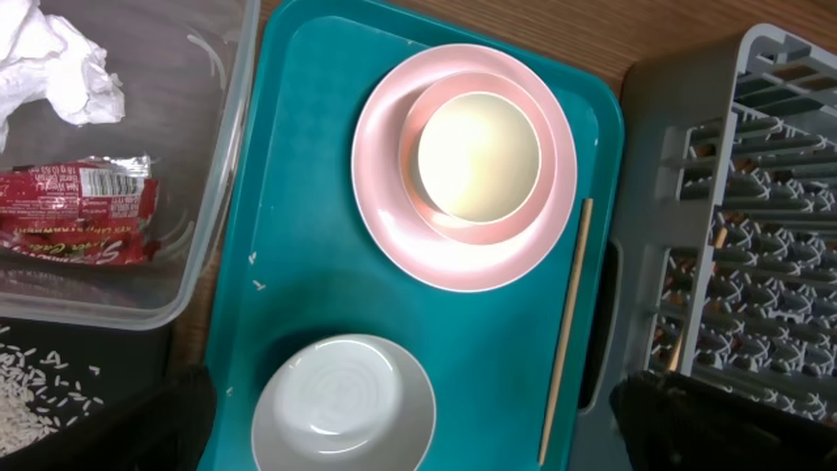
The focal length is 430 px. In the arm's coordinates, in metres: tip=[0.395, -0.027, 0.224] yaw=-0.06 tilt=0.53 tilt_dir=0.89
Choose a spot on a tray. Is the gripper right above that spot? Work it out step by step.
Tray: at (478, 406)
Where the gripper would land: (318, 271)
Offset right in the image ≈ 0.132 m
Offset up in the image ≈ -0.118 m
Image right, in the arm's axes = (cos(yaw), sin(yaw)) = (cos(-0.06), sin(-0.06)) = (0.998, -0.060)
Image up, in the arm's axes = (-sin(yaw), cos(yaw)) = (0.060, 0.998)
Move = offset right · image right + offset up · image up = 0.132 · (0.998, -0.060) + (-0.118) · (0.060, 0.998) = (0.125, -0.126) m
Target = tip + move = (0.395, -0.027) + (0.125, -0.126) = (0.520, -0.153) m
Distance to move = √(0.125² + (-0.126)²) = 0.177 m
Lined up (within 0.02 m)? 0.177 ≥ 0.02, so no
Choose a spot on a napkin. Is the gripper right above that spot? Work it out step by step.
Napkin: at (59, 66)
Where the gripper would land: (318, 271)
Offset right in the image ≈ -0.143 m
Offset up in the image ≈ 0.120 m
Image right, in the arm's axes = (cos(yaw), sin(yaw)) = (cos(-0.06), sin(-0.06)) = (0.998, -0.060)
Image up, in the arm's axes = (-sin(yaw), cos(yaw)) = (0.060, 0.998)
Move = offset right · image right + offset up · image up = -0.143 · (0.998, -0.060) + 0.120 · (0.060, 0.998) = (-0.136, 0.128) m
Target = tip + move = (0.395, -0.027) + (-0.136, 0.128) = (0.259, 0.101) m
Distance to move = √((-0.136)² + 0.128²) = 0.187 m
Lined up (within 0.02 m)? 0.187 ≥ 0.02, so no
